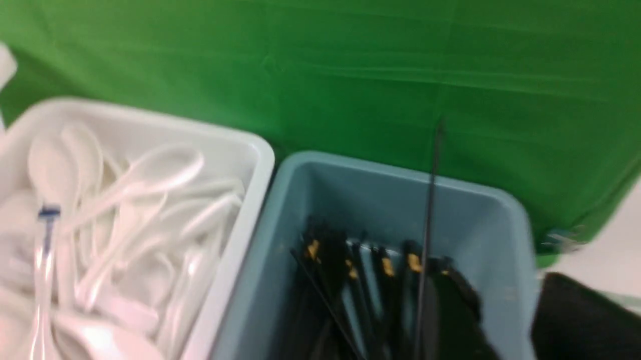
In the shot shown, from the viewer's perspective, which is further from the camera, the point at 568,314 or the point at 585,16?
the point at 585,16

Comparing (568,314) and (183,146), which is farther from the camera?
(183,146)

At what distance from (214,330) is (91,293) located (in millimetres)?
114

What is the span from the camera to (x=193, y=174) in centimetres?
39.5

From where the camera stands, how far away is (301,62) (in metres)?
0.352

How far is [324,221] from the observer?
47.1 cm

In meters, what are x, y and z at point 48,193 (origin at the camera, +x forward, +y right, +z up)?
(0.360, -0.222, -0.004)

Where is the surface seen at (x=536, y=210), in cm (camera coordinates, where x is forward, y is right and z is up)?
(42.1, 19.0, -2.0)

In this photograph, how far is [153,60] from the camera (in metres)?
0.375

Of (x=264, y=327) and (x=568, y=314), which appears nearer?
(x=568, y=314)

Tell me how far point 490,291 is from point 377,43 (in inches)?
8.99

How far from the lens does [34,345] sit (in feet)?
1.002

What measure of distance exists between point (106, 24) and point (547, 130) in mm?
352

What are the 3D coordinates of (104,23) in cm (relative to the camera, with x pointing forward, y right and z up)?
(35.6, -17.6, 12.9)

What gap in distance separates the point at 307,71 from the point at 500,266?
0.227 metres

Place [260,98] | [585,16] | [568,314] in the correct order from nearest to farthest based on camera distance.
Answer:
[568,314] < [585,16] < [260,98]

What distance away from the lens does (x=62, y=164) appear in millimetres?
374

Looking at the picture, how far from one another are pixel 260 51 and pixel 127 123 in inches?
5.58

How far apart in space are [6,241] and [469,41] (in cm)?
37.1

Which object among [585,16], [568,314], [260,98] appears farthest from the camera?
[260,98]

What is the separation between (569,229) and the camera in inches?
16.88

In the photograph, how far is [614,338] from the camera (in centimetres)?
8.2

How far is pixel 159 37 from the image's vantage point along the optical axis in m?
0.358
